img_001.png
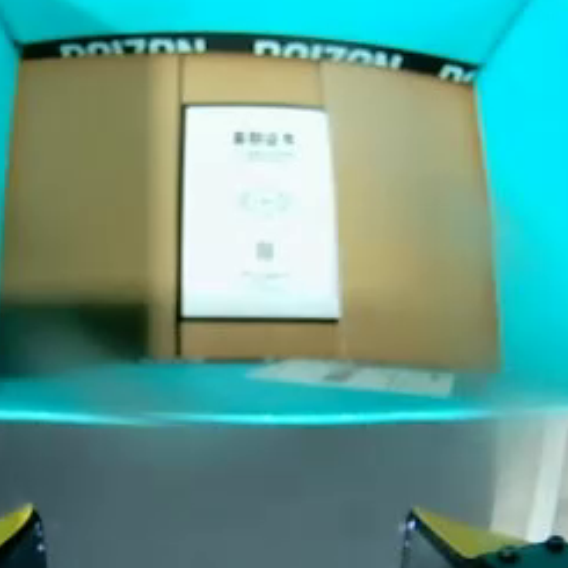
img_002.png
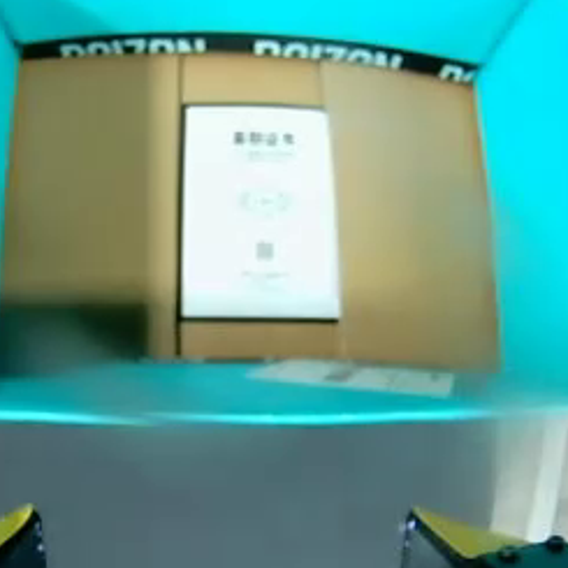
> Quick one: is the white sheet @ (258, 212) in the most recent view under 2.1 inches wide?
No.
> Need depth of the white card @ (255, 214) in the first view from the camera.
13.6 inches.
